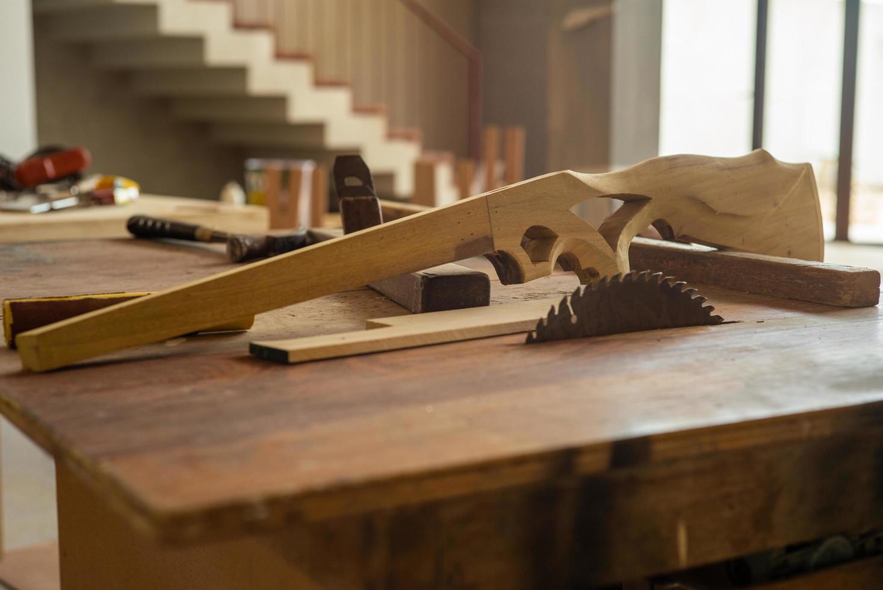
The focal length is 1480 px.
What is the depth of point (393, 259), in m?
1.37
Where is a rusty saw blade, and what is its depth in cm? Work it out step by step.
Location: (624, 307)
Edges: (527, 336), (703, 297)
Span in pixels = sqrt((703 - 527)**2 + (336 - 297)**2) = 180 px
Physical span ~ 16.9 cm
Distance = focal length * physical span / span in pixels = 1480 * 16.9 / 180 = 139.0 cm
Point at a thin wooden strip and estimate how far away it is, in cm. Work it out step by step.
Location: (408, 333)
Edges: (254, 354), (556, 301)
Span in pixels = sqrt((556 - 254)**2 + (354 - 301)**2) = 307 px
Physical span ~ 28.1 cm
Distance = focal length * physical span / span in pixels = 1480 * 28.1 / 307 = 135.5 cm
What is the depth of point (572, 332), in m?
1.36
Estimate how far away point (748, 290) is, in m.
1.62
